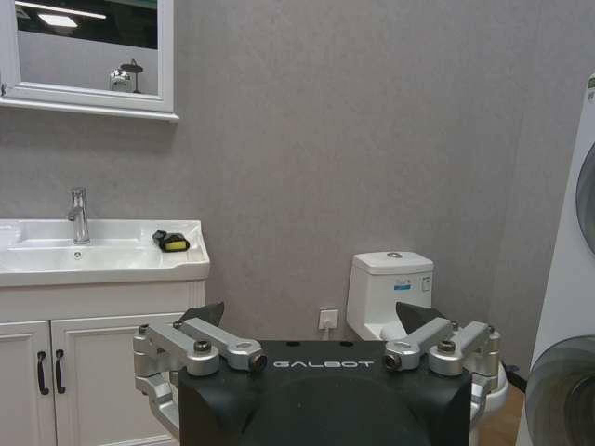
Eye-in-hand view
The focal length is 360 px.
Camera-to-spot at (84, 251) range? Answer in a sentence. The picture puts the spot at (84, 251) at a depth of 1.20m.
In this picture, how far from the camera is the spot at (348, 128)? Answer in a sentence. The camera is separated from the spot at (348, 128) by 1.53m.
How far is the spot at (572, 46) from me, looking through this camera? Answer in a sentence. The depth at the spot at (572, 46) is 1.60m.
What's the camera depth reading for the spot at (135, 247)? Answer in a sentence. Relative to the camera, the spot at (135, 247) sits at a depth of 1.25m.
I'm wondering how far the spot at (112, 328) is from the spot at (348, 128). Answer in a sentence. The real-world distance between the spot at (348, 128) and the spot at (112, 328) is approximately 1.14m.
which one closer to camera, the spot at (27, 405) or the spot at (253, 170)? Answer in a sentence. Measured from the camera, the closer of the spot at (27, 405) and the spot at (253, 170) is the spot at (27, 405).
